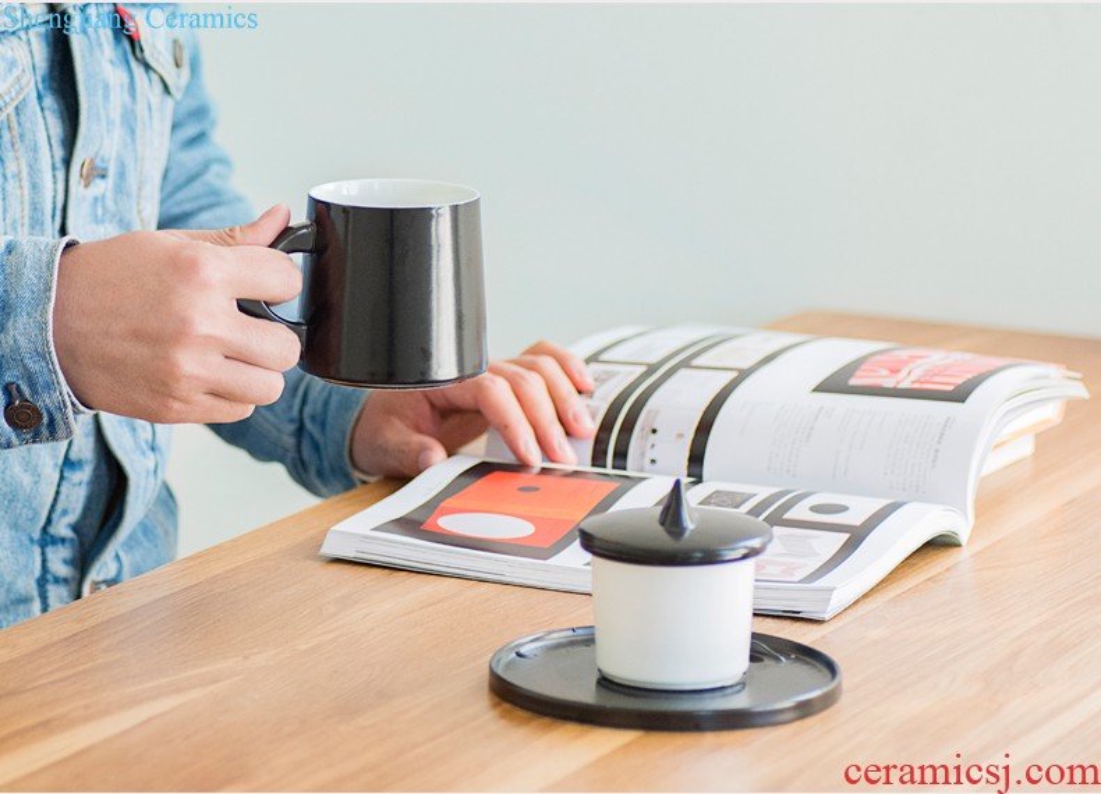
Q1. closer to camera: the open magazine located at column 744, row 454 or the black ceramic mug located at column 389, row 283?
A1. black ceramic mug

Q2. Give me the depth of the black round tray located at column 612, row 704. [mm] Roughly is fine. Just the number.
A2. 830

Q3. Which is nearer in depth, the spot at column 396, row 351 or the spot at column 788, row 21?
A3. spot at column 396, row 351

